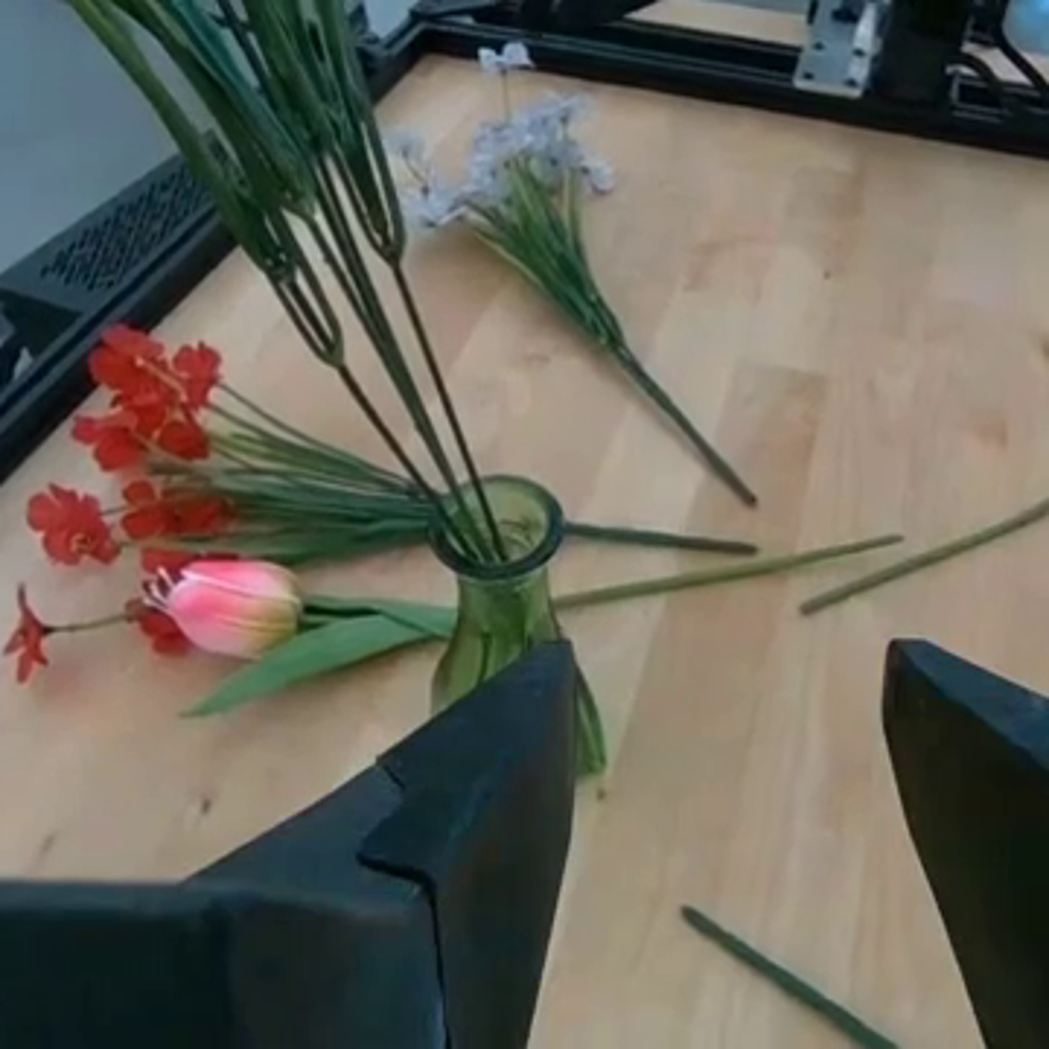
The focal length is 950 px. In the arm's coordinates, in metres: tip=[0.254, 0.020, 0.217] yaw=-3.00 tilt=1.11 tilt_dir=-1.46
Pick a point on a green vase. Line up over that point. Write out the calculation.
Green vase: pixel (502, 613)
Where the gripper would land: below the image
Error right in the image ~ -0.042 m
Error up in the image ~ 0.106 m
Image right, in the arm's axes = (cos(yaw), sin(yaw)) = (cos(-3.00), sin(-3.00)) = (-0.990, -0.141)
Image up, in the arm's axes = (-sin(yaw), cos(yaw)) = (0.141, -0.990)
Move = error right * image right + error up * image up = -0.042 * (-0.990, -0.141) + 0.106 * (0.141, -0.990) = (0.057, -0.099) m
New position = tip + move = (0.254, 0.020) + (0.057, -0.099) = (0.311, -0.079) m
Length of the move = sqrt(0.057**2 + (-0.099)**2) = 0.114 m
Already lined up (within 0.02 m)? 0.114 >= 0.02, so no
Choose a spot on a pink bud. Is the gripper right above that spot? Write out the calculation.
Pink bud: pixel (231, 601)
Where the gripper would land: below the image
Error right in the image ~ -0.150 m
Error up in the image ~ 0.156 m
Image right, in the arm's axes = (cos(yaw), sin(yaw)) = (cos(-3.00), sin(-3.00)) = (-0.990, -0.141)
Image up, in the arm's axes = (-sin(yaw), cos(yaw)) = (0.141, -0.990)
Move = error right * image right + error up * image up = -0.150 * (-0.990, -0.141) + 0.156 * (0.141, -0.990) = (0.170, -0.133) m
New position = tip + move = (0.254, 0.020) + (0.170, -0.133) = (0.424, -0.113) m
Length of the move = sqrt(0.170**2 + (-0.133)**2) = 0.216 m
Lined up (within 0.02 m)? 0.216 >= 0.02, so no
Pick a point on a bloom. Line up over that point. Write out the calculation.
Bloom: pixel (62, 511)
Where the gripper would land: below the image
Error right in the image ~ -0.234 m
Error up in the image ~ 0.204 m
Image right, in the arm's axes = (cos(yaw), sin(yaw)) = (cos(-3.00), sin(-3.00)) = (-0.990, -0.141)
Image up, in the arm's axes = (-sin(yaw), cos(yaw)) = (0.141, -0.990)
Move = error right * image right + error up * image up = -0.234 * (-0.990, -0.141) + 0.204 * (0.141, -0.990) = (0.260, -0.169) m
New position = tip + move = (0.254, 0.020) + (0.260, -0.169) = (0.514, -0.149) m
Length of the move = sqrt(0.260**2 + (-0.169)**2) = 0.310 m
Already lined up (within 0.02 m)? 0.310 >= 0.02, so no
